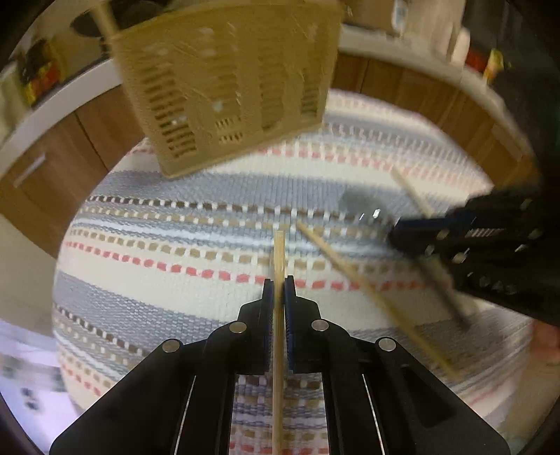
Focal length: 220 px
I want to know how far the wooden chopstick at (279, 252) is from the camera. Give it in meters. roughly 0.139 m
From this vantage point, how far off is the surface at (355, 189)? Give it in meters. roughly 0.183 m
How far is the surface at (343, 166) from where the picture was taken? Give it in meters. roughly 0.195 m
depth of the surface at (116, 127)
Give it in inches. roughly 10.6 in
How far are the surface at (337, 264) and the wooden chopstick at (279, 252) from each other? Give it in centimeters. roughly 4.4 cm
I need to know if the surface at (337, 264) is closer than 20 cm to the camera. yes
